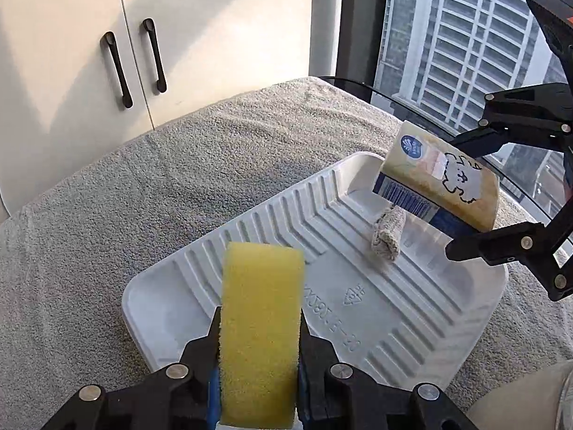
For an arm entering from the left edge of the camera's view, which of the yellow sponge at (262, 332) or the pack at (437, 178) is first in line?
the yellow sponge
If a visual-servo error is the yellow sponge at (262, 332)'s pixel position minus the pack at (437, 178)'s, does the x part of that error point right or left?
left
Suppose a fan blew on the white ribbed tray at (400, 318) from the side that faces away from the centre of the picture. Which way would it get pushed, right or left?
left
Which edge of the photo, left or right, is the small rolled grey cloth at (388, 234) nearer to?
right
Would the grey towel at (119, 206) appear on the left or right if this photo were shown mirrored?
right
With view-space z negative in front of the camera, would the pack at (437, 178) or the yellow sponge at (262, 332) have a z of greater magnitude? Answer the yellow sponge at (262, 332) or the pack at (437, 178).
the pack
